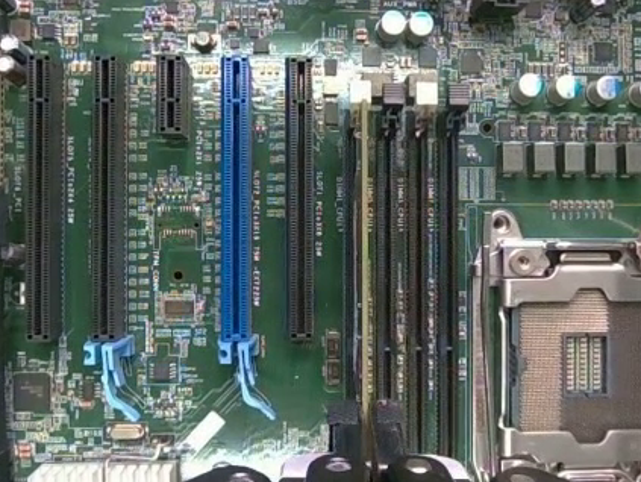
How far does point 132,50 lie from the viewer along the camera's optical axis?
0.195 m

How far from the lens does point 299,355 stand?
0.648ft

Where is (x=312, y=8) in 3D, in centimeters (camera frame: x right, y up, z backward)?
(-0.3, 7.8, -19.7)

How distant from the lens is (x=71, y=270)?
195mm

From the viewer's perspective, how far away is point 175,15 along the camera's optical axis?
195 mm

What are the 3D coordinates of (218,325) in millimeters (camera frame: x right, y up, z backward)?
(-33, -27, -196)

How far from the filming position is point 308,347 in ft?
0.649

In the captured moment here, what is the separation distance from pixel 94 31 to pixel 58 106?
2.8 cm

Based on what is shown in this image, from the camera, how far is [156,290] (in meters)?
0.196

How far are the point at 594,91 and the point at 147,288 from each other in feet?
0.528

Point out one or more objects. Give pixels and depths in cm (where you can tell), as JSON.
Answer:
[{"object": "ram", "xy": [368, 281]}, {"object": "open processor socket", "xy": [585, 363], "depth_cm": 19.9}]

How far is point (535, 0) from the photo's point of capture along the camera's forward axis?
200 mm

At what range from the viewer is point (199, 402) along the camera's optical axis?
0.645ft

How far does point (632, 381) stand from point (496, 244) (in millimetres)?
65

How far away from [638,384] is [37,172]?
20.9 cm
